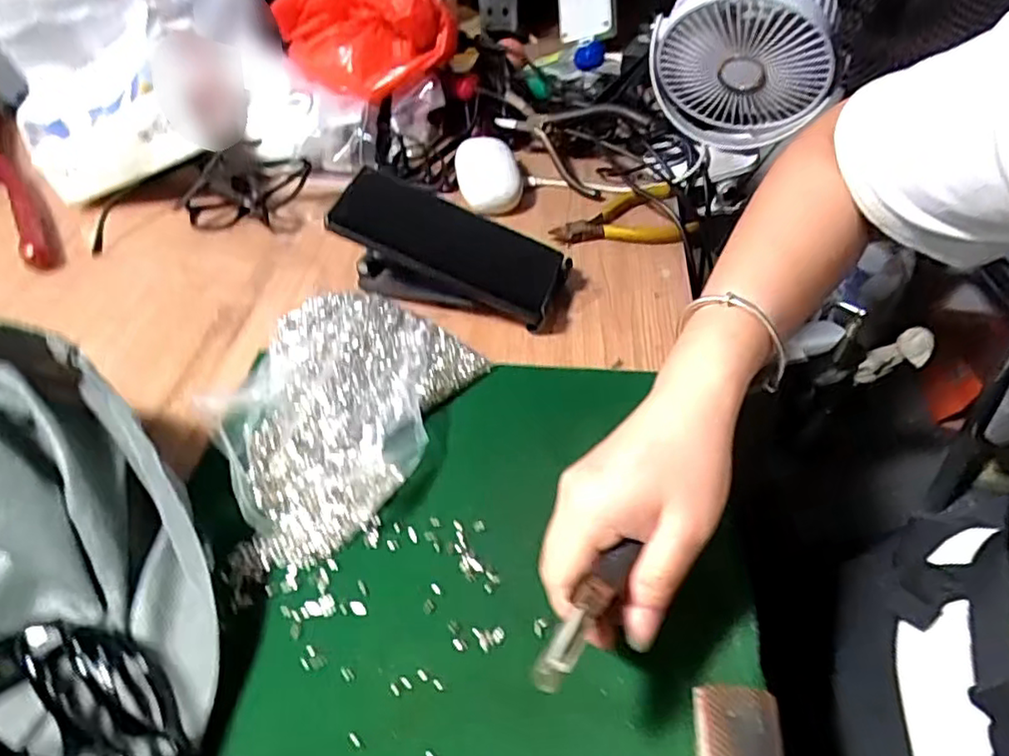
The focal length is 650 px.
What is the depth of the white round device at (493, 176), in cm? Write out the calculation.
Opposite edges: (489, 136), (489, 215)
Real span across the line of sight ≈ 7.0 cm
Apparent span = 215 - 136 = 79 px
Depth = focal length × real span / apparent span = 650 × 7.0 / 79 = 57.6 cm
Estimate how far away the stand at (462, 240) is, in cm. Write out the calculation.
Opposite edges: (344, 190), (558, 295)
Real span across the line of sight ≈ 17.2 cm
Apparent span = √((558 - 344)² + (295 - 190)²) = 238 px
Depth = focal length × real span / apparent span = 650 × 17.2 / 238 = 47.0 cm
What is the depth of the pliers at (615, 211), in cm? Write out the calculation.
Opposite edges: (559, 242), (698, 222)
Real span across the line of sight ≈ 11.8 cm
Apparent span = √((698 - 559)² + (242 - 222)²) = 140 px
Depth = focal length × real span / apparent span = 650 × 11.8 / 140 = 54.8 cm
